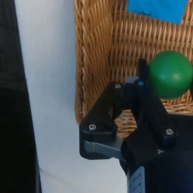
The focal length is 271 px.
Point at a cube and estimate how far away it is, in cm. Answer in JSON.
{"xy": [156, 9], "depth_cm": 23.8}
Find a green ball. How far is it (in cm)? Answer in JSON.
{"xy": [170, 74], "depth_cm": 19.7}
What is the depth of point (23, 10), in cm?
31.6
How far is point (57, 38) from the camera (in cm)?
33.4
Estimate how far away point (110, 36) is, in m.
0.31
